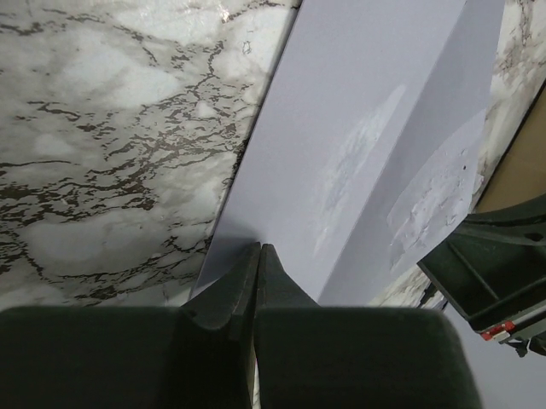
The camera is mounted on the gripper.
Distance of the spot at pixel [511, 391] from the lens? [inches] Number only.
28.6
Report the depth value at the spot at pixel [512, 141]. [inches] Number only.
17.8
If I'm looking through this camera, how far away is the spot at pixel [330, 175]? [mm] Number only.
165
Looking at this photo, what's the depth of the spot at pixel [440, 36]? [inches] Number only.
6.9
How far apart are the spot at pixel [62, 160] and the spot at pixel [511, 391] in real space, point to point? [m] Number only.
0.954
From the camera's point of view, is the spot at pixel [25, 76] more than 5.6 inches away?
no
